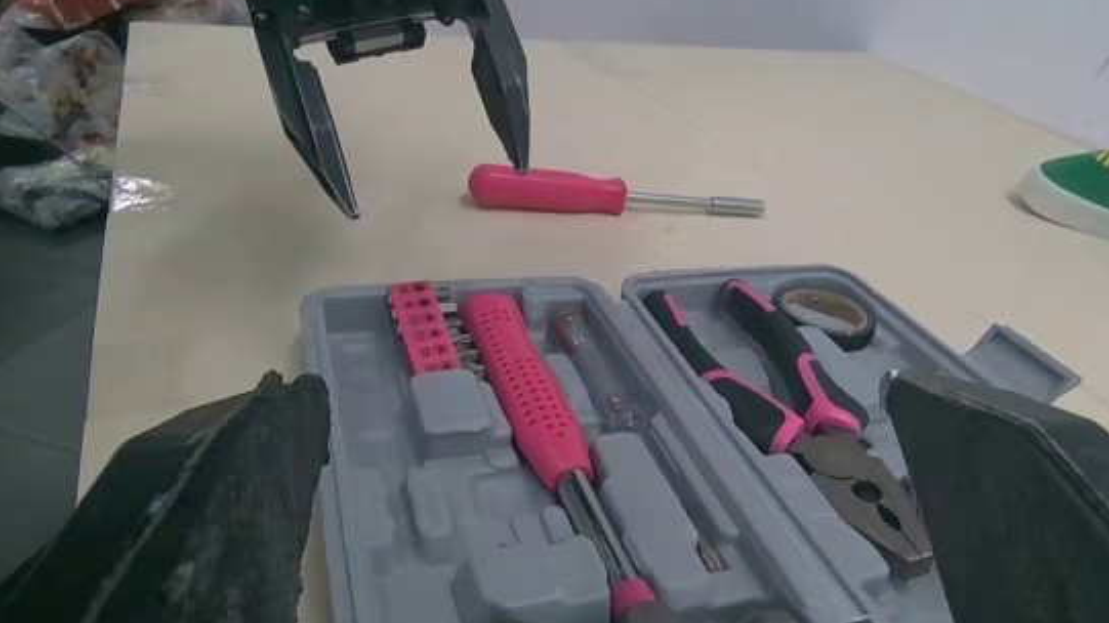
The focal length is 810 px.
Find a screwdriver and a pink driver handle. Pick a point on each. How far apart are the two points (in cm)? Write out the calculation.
Screwdriver: pixel (548, 189), depth: about 43.2 cm
Pink driver handle: pixel (548, 433), depth: about 24.7 cm
Gap in the image plane: about 10.1 cm
Depth gap = 43.2 - 24.7 = 18.5 cm
Total distance = sqrt(gap in the image plane^2 + depth gap^2) = sqrt(10.1^2 + 18.5^2) = 21.1 cm
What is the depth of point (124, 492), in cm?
6.3
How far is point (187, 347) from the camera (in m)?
0.291
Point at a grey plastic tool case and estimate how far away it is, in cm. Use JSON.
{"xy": [443, 535], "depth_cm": 21.2}
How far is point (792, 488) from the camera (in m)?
0.242
